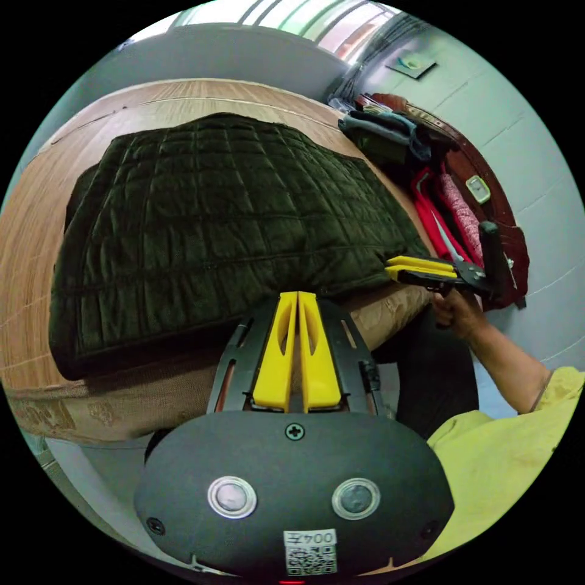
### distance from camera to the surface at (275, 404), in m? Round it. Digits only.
0.06

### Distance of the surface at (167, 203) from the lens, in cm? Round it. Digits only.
12

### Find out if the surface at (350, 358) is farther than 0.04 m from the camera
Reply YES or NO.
YES.

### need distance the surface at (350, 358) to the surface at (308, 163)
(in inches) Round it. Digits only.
13

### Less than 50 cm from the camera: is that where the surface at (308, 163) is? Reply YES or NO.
YES.

